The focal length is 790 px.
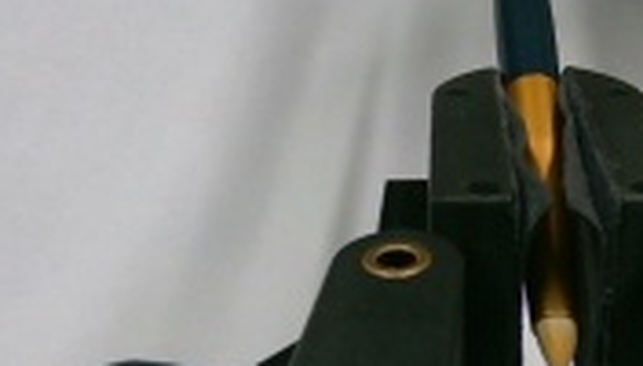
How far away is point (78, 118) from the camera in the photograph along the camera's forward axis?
29.3cm

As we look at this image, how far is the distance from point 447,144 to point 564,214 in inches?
0.67

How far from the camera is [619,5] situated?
1.059 feet

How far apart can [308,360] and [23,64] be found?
0.925 ft

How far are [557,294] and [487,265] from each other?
0.041ft

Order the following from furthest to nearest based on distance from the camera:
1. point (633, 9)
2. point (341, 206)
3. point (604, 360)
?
1. point (633, 9)
2. point (341, 206)
3. point (604, 360)

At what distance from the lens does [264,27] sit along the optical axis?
32.6cm

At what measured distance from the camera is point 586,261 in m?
0.085

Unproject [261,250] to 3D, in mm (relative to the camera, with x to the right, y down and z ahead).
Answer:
(-17, 20, 245)

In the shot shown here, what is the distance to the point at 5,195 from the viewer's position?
0.269m

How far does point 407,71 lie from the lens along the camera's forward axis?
0.986ft

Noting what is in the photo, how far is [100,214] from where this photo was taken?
0.855 feet

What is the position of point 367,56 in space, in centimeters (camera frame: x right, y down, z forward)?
(1.9, -4.9, 30.8)

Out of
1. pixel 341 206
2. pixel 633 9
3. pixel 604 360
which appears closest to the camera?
pixel 604 360

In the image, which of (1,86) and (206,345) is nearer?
(206,345)

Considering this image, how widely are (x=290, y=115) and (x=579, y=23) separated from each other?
12.7 cm

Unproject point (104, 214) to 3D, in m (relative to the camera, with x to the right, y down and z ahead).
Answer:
(-0.065, 0.009, 0.261)

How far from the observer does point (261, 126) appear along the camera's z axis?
28.4 centimetres

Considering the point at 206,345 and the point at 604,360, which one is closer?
the point at 604,360

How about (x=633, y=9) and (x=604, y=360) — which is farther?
(x=633, y=9)

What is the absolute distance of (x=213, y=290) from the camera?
0.772ft

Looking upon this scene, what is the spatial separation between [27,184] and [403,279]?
0.222m
